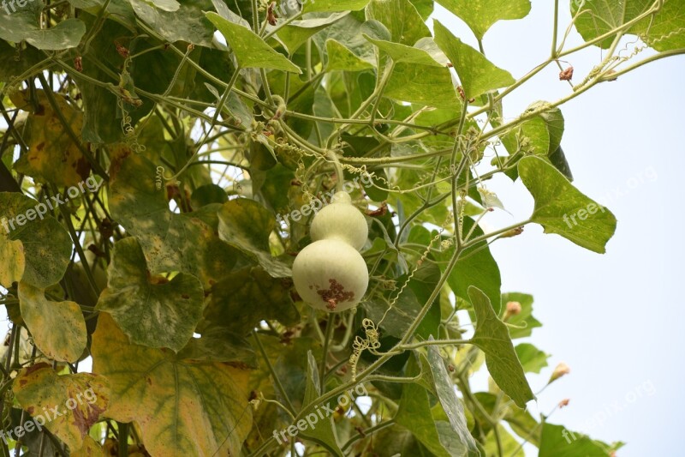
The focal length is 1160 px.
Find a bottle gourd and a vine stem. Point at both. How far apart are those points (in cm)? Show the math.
Bottle gourd: at (334, 258), depth ~ 135.0 cm
Vine stem: at (274, 374), depth ~ 166.4 cm
Gap across the image ~ 19.5 cm
Depth gap = 166.4 - 135.0 = 31.4 cm
Straight-line distance = sqrt(gap across the image**2 + depth gap**2) = sqrt(19.5**2 + 31.4**2) = 37.0 cm
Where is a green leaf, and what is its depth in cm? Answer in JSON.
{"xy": [167, 226], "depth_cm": 157.2}
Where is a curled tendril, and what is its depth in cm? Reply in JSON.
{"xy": [364, 344], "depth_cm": 155.3}
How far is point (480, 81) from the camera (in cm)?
144.4
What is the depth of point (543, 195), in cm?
147.9
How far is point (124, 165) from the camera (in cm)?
159.9
